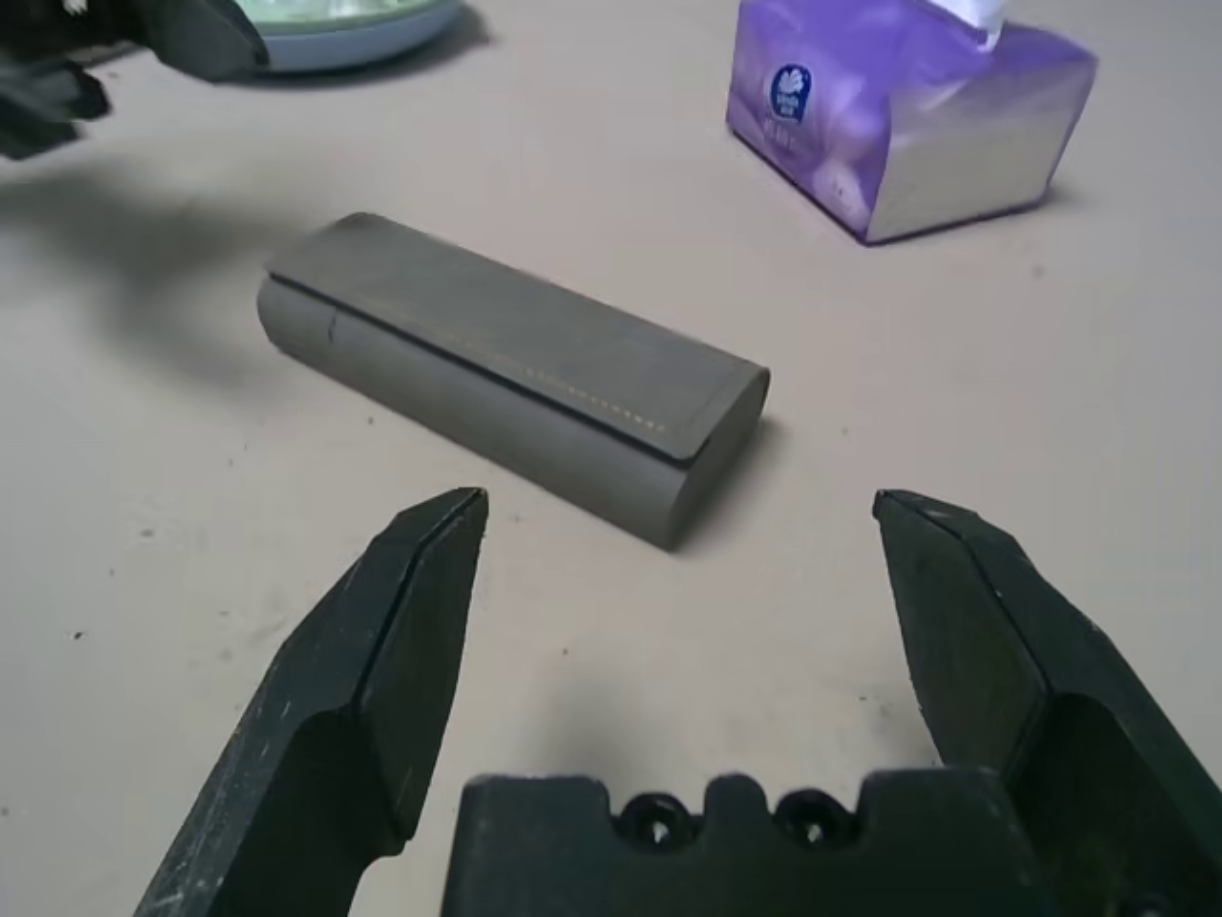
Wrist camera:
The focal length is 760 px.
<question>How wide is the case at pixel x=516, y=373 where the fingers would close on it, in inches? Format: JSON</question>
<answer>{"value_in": 2.3}</answer>
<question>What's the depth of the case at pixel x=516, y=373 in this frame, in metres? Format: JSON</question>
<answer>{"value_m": 0.205}</answer>
